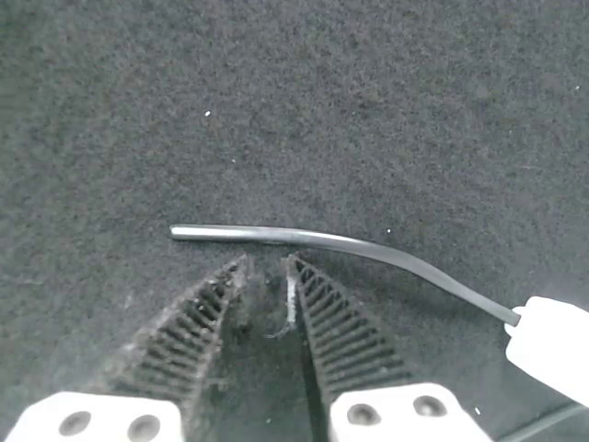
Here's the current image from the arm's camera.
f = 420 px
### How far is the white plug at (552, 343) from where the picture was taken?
165 mm or so.

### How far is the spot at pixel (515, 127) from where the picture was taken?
165 mm or so.

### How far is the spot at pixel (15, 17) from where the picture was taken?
116 mm or so.

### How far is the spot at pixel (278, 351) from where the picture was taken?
137 mm or so.

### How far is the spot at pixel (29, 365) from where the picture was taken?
116 mm or so.

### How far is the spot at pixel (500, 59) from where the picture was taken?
163 mm or so.

